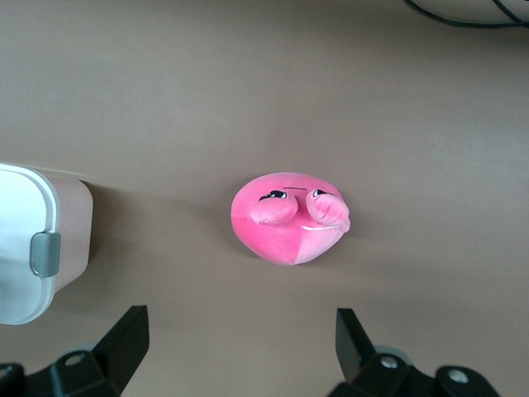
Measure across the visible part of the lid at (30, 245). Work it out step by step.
Actual size ≈ 22.1 cm
Edge pixels: (30, 169), (30, 320)
Apparent size = 320 - 169 = 151 px
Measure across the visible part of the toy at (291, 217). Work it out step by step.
Actual size ≈ 14.8 cm
Edge pixels: (254, 180), (324, 250)
Apparent size = √((324 - 254)² + (250 - 180)²) = 99 px
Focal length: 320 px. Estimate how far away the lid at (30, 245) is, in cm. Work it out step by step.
Depth = focal length · actual size / apparent size = 320 · 22.1 / 151 = 46.8 cm
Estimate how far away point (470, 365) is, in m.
0.599
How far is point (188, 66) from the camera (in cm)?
57.1
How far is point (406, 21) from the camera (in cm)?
54.5
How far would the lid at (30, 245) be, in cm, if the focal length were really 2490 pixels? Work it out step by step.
Depth = focal length · actual size / apparent size = 2490 · 22.1 / 151 = 364.4 cm
